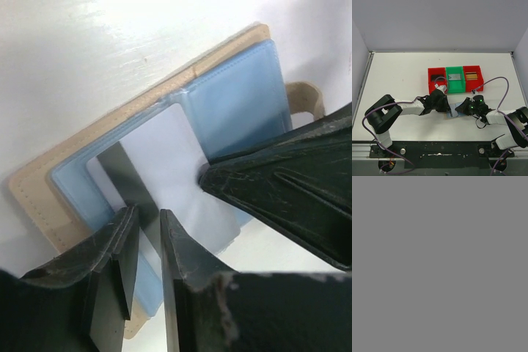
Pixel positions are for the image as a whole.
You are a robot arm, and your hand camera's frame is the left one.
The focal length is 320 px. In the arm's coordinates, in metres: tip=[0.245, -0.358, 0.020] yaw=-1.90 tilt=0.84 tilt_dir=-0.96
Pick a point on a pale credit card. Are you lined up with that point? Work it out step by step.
Pale credit card: pixel (171, 165)
Going straight down, the gripper lands at: (141, 212)
Offset right in the picture ≈ 0.016 m
Offset up in the picture ≈ 0.021 m
Picture right, in the arm's axes = (cos(yaw), sin(yaw)) = (cos(-1.90), sin(-1.90)) = (-0.323, -0.946)
Picture up, in the arm's axes = (-sin(yaw), cos(yaw)) = (0.946, -0.323)
Move = offset right × picture right + offset up × picture up = 0.016 × (-0.323, -0.946) + 0.021 × (0.946, -0.323) = (0.015, -0.022) m
Target = tip + move = (0.245, -0.358) + (0.015, -0.022) = (0.260, -0.380) m
Length of the move = √(0.015² + (-0.022)²) = 0.027 m
Lined up (within 0.02 m)? 0.027 ≥ 0.02, so no
